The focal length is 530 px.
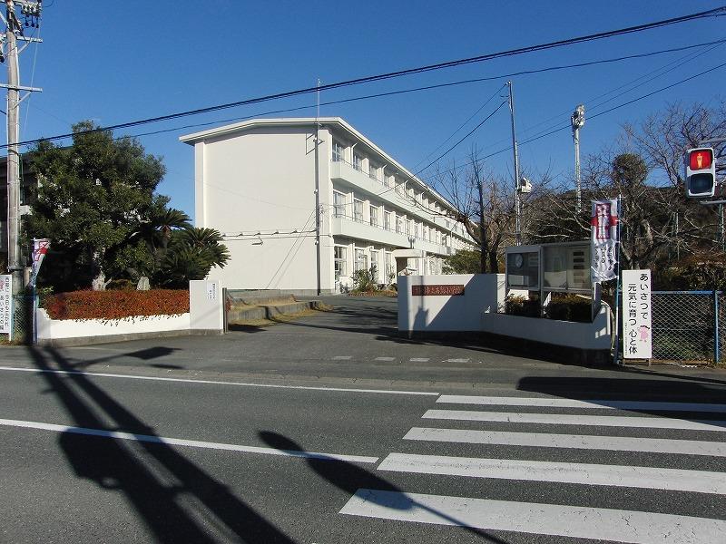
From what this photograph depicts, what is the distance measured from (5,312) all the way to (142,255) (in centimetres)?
418

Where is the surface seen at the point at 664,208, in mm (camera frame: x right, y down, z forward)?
(7552, -1601, 13188)

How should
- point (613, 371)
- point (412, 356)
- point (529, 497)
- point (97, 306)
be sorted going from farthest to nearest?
point (97, 306)
point (412, 356)
point (613, 371)
point (529, 497)

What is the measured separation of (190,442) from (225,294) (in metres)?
11.7

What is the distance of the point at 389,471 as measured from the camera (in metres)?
4.85

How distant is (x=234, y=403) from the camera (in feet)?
25.7

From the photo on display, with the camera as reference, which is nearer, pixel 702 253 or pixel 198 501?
pixel 198 501

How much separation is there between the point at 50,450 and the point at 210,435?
5.34ft

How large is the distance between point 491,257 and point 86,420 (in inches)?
498

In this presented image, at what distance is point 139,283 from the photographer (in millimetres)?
18109

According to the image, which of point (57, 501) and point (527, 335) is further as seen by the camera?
point (527, 335)

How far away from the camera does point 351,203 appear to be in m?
39.1

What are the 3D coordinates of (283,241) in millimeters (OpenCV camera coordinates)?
(-5387, -2063, 35750)

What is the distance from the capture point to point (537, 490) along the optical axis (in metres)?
4.37

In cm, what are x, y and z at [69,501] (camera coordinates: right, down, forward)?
(-235, 185, 423)

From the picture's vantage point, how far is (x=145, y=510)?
13.4 ft

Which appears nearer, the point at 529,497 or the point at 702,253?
the point at 529,497

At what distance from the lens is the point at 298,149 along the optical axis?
35.8 meters

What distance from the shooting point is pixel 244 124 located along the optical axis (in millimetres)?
36125

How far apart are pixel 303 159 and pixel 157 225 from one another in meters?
18.7

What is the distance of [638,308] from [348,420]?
6.41 metres

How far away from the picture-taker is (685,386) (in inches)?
330

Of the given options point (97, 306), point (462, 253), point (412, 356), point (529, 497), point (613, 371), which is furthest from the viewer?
point (462, 253)
